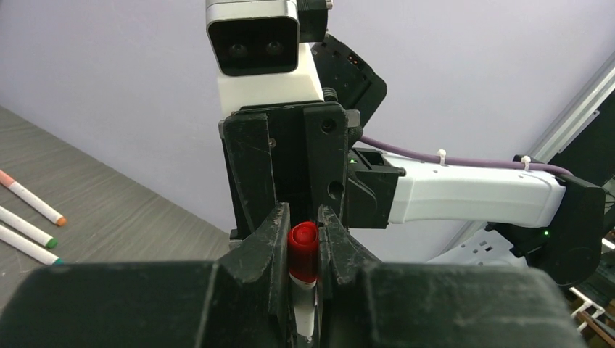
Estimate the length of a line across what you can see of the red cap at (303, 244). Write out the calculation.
Real size: about 2.2 cm
Endpoints: (303, 222), (303, 280)
Apparent size = 280 - 222 = 58 px
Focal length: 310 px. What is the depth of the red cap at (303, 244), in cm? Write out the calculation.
Distance from the camera = focal length * real size / apparent size = 310 * 2.2 / 58 = 11.8 cm
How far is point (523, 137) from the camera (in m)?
0.60
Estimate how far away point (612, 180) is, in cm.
55.6
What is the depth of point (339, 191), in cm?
17.0
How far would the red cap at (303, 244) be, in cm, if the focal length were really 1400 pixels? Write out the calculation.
Distance from the camera = focal length * real size / apparent size = 1400 * 2.2 / 58 = 53.1 cm
